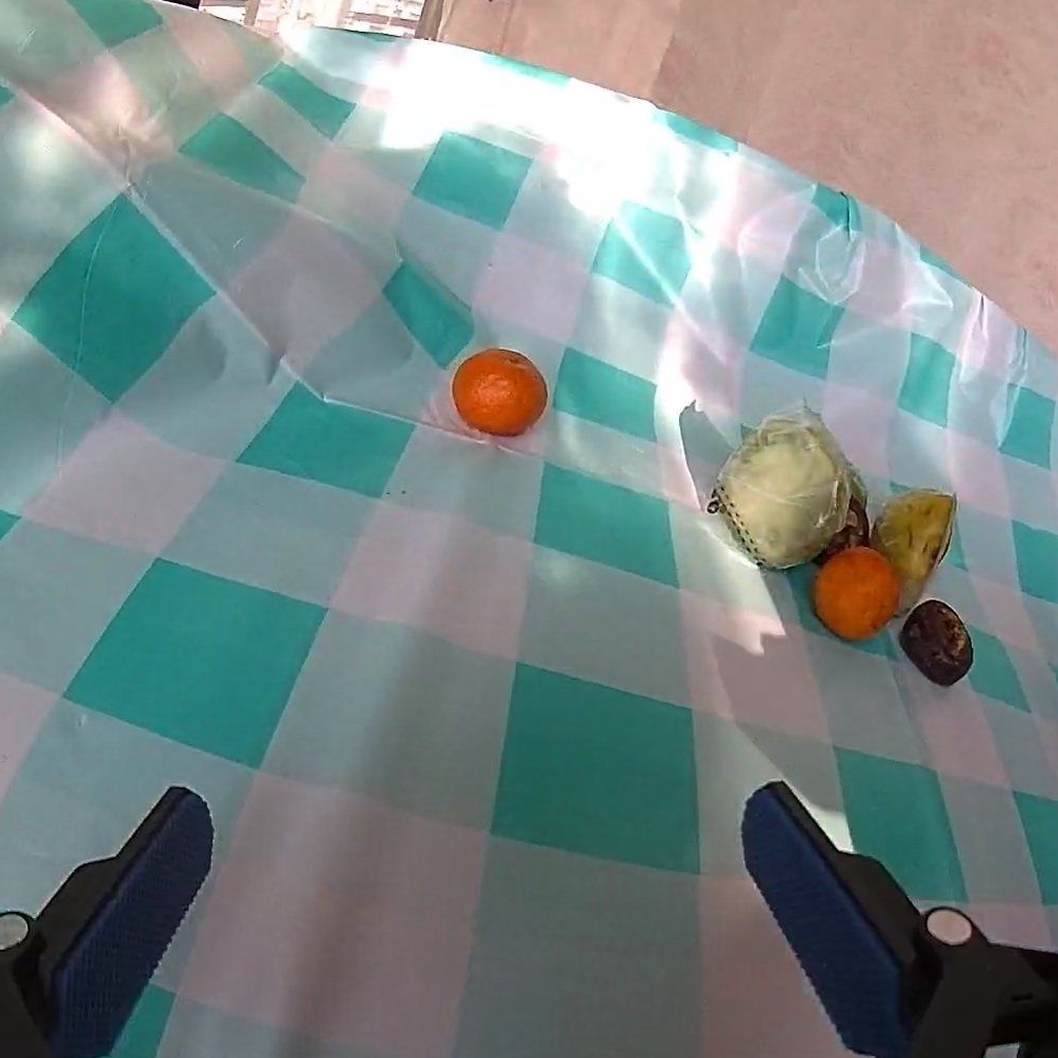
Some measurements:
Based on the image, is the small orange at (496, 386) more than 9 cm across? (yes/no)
No.
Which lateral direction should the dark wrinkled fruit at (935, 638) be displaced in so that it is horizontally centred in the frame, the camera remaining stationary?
Left.
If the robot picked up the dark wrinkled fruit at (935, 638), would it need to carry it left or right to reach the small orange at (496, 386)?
Left.
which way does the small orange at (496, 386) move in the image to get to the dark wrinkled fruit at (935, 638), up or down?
Down.
